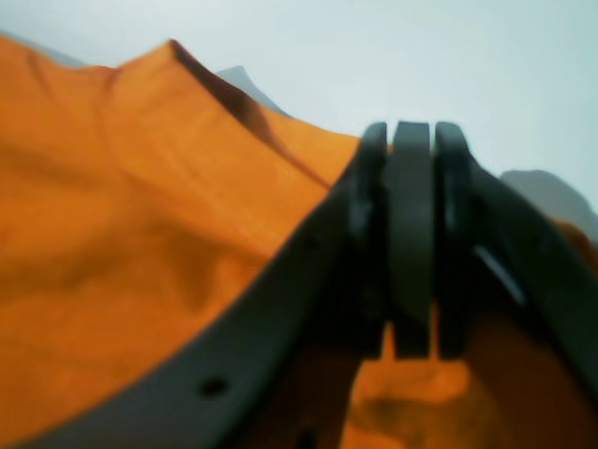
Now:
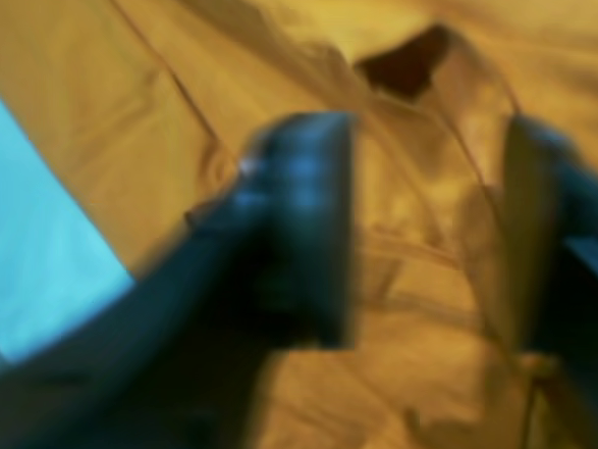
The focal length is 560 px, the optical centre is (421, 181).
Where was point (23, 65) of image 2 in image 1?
out of view
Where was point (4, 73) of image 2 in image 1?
out of view
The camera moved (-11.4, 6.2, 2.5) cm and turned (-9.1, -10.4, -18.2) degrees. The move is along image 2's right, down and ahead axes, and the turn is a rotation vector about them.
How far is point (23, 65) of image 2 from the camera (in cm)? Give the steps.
Match in image 1: out of view, so can't triangulate
Estimated depth ≈ 25.6 cm
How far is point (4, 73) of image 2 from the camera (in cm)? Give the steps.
Match in image 1: out of view, so can't triangulate
Estimated depth ≈ 26.1 cm
